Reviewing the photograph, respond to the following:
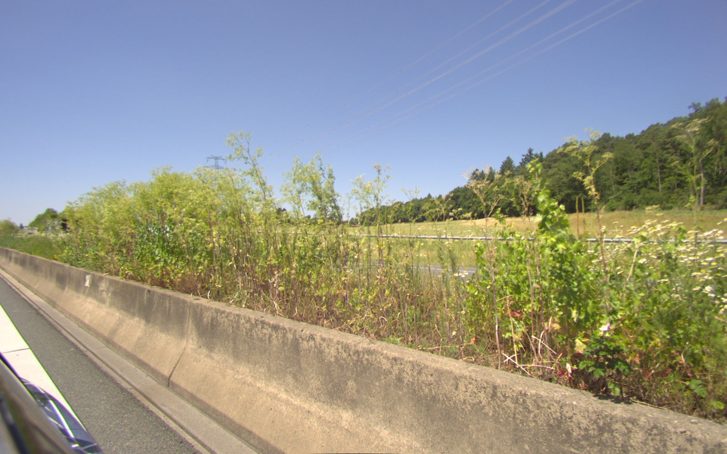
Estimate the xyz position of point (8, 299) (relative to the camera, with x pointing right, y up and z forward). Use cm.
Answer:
(-789, -162, 854)

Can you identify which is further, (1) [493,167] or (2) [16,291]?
(2) [16,291]

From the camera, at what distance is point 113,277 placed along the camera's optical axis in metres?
6.07

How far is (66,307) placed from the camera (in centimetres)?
704

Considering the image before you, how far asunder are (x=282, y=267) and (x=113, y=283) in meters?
3.29

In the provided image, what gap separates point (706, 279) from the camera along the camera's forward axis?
1.73 meters

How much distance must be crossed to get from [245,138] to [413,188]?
95.7 inches

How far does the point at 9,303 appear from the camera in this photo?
8167 mm

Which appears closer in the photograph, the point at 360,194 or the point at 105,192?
the point at 360,194

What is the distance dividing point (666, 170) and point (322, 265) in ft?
327

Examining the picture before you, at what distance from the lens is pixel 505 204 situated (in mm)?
2444

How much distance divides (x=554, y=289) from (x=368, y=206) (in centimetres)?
995

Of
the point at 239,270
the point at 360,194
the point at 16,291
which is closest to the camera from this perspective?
the point at 360,194

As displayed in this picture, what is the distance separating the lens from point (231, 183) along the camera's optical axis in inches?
153

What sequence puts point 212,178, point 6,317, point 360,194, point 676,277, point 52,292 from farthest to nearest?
point 52,292, point 6,317, point 212,178, point 360,194, point 676,277

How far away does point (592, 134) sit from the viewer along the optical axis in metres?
1.91

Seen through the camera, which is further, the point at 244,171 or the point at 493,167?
the point at 244,171

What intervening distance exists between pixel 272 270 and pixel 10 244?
18.7m

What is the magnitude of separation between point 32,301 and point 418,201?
10483 millimetres

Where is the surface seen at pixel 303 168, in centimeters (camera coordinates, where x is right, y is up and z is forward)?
(-59, 60, 412)

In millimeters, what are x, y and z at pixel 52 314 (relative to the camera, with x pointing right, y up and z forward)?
(-5844, -1666, 7241)

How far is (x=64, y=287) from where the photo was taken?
7.81 metres

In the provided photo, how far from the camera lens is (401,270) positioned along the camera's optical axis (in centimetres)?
385
